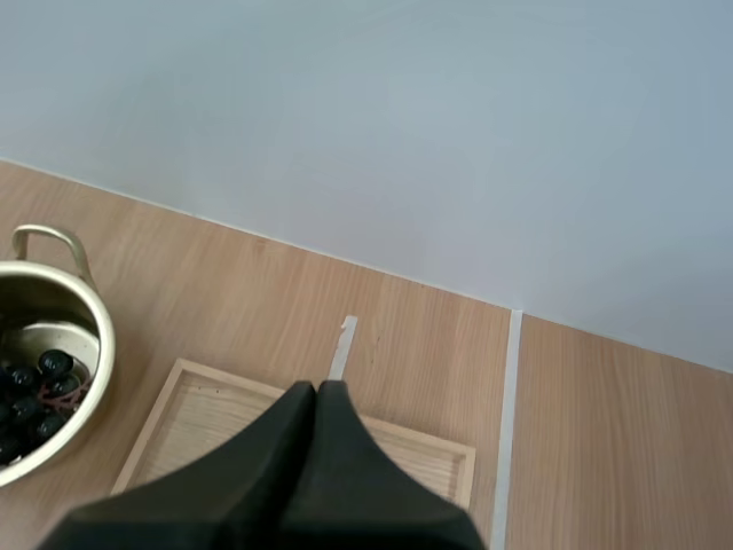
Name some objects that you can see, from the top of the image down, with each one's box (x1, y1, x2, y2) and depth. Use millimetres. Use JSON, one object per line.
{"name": "gold metal pot", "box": [0, 225, 116, 487], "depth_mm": 374}
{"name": "wooden tray", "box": [112, 360, 475, 508], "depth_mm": 367}

